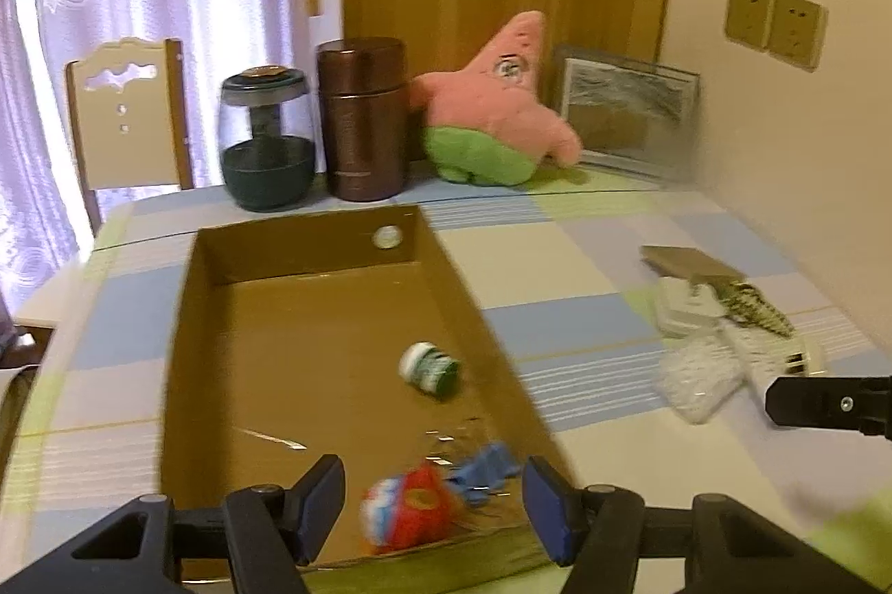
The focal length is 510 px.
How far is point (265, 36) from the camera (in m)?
1.197
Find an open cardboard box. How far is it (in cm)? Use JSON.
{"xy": [189, 344], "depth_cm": 34.2}
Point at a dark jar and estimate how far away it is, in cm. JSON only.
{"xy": [267, 145], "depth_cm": 55.2}
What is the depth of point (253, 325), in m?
0.421
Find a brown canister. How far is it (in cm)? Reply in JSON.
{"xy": [362, 118], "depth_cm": 55.1}
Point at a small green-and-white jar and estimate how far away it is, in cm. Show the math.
Location: (429, 370)
Edge pixels: (403, 354), (459, 387)
Apparent size = sqrt((459 - 403)^2 + (387 - 354)^2) = 65 px
Physical size: about 4.8 cm
Depth = focal length * physical size / apparent size = 510 * 4.8 / 65 = 37.7 cm
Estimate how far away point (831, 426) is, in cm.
14.3
